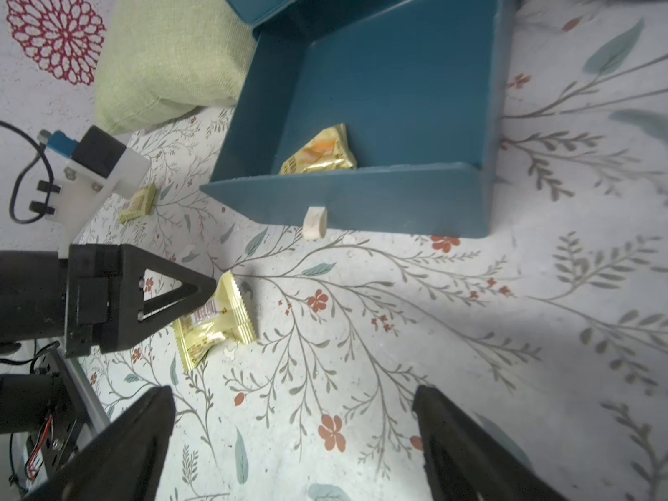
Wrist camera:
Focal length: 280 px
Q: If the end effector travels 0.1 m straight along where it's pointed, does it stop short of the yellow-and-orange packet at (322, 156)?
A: yes
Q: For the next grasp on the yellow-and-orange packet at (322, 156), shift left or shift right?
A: right
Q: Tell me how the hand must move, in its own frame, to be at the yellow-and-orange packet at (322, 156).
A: right: 0.021 m, up: 0.050 m and forward: 0.154 m
